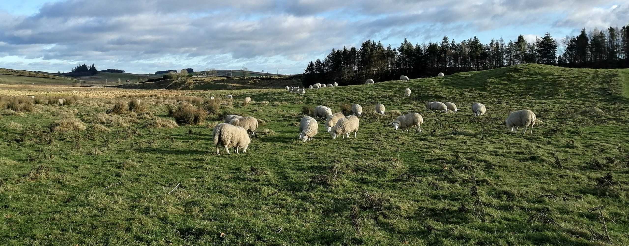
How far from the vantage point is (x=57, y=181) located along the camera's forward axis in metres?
7.93

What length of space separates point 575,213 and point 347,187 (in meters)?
4.77

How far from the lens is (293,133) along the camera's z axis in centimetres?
1620

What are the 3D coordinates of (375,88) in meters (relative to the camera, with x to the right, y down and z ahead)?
(8.32, -4.75, 41.12)

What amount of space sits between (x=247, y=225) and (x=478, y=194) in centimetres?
544

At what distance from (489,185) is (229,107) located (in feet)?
71.4

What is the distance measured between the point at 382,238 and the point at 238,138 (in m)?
7.54

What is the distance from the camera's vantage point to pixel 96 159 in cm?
1014

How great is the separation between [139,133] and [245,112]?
32.2 ft

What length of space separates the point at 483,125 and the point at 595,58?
6561 cm

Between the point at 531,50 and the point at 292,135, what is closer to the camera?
the point at 292,135

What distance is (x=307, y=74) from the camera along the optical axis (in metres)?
79.8

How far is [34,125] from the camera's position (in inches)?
580

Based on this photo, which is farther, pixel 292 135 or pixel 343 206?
pixel 292 135

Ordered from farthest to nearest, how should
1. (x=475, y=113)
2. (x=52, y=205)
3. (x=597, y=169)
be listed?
(x=475, y=113) → (x=597, y=169) → (x=52, y=205)

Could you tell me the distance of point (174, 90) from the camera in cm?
6900

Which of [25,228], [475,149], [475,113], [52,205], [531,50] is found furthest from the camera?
[531,50]

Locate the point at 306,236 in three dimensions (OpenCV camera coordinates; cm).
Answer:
(-15, 204, 545)

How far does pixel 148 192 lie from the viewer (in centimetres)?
746

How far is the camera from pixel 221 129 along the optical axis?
11102mm

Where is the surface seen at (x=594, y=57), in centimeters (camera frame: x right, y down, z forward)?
(5756, -1338, 6203)

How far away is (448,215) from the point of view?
6.28 m

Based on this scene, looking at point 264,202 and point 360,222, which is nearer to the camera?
point 360,222
